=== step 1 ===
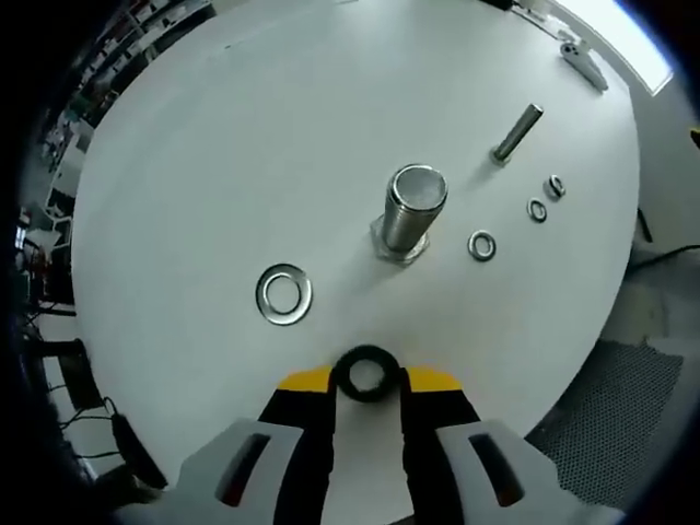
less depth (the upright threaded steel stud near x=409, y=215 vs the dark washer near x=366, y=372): the upright threaded steel stud
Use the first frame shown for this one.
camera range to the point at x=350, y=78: 15.6 cm
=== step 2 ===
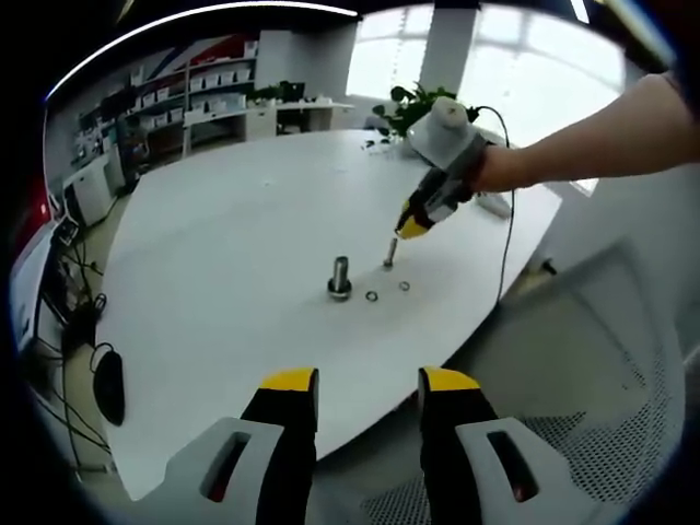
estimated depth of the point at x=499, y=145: 22.5 cm
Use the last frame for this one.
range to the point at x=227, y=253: 36.6 cm
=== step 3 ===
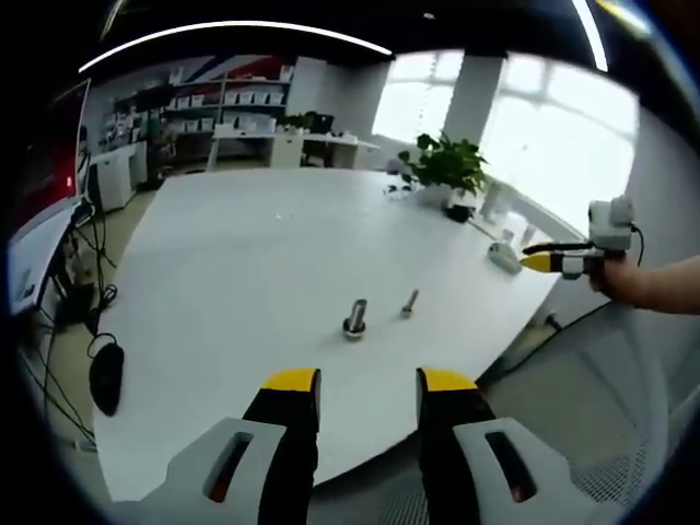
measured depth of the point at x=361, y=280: 46.3 cm
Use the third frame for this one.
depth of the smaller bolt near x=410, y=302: 39.7 cm
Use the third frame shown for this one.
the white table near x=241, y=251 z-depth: 44.6 cm
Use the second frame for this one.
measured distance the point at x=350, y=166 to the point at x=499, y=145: 58.3 cm
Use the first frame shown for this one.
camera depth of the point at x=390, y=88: 15.2 cm
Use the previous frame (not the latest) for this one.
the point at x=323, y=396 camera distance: 23.0 cm
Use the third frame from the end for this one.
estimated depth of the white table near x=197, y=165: 14.8 cm
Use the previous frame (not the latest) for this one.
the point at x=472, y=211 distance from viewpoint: 63.5 cm
